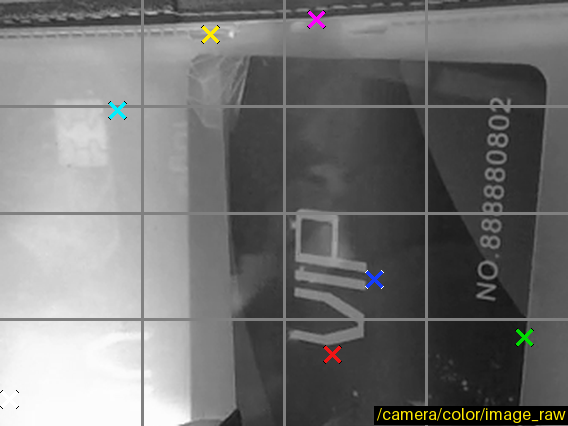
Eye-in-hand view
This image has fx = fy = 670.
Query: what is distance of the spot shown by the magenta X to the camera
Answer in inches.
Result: Around 4.1 inches
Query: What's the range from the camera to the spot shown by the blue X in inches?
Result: Around 3.7 inches
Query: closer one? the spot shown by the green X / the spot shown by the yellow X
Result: The spot shown by the green X
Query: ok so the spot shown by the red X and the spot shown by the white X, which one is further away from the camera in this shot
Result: The spot shown by the white X
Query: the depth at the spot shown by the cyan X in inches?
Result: Around 4.3 inches
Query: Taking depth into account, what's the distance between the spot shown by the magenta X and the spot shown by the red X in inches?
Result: Around 2.0 inches
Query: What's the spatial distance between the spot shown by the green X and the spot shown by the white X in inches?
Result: Around 3.6 inches
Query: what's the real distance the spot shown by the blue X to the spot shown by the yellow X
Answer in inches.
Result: Around 1.8 inches
